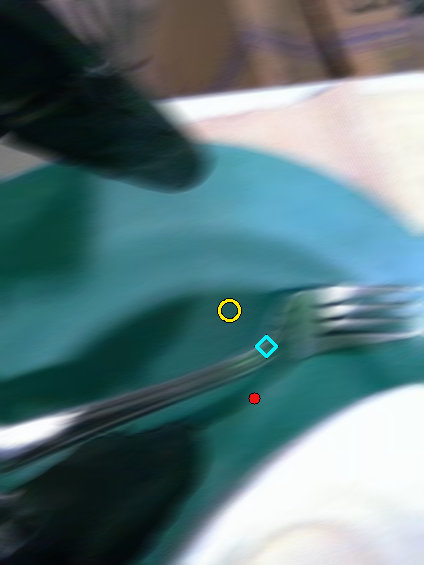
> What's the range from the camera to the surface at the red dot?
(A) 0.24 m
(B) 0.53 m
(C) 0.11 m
(C)
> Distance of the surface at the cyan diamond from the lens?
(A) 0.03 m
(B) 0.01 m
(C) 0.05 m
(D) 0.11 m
(D)
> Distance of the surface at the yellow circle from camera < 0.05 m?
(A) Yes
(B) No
(B)
